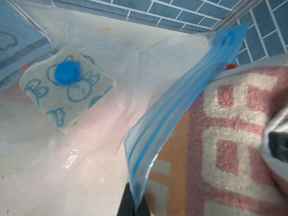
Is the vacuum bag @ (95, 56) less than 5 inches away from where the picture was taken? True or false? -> false
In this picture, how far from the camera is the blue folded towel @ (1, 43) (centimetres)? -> About 21.4 centimetres.
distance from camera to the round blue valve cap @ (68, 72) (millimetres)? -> Roughly 218 millimetres from the viewpoint.
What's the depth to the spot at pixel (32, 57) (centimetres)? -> 23.5 centimetres, roughly.
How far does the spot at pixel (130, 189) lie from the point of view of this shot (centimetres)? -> The camera is 7.9 centimetres from the spot at pixel (130, 189).
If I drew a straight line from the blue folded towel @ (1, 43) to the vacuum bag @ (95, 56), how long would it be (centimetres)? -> approx 17.3 centimetres
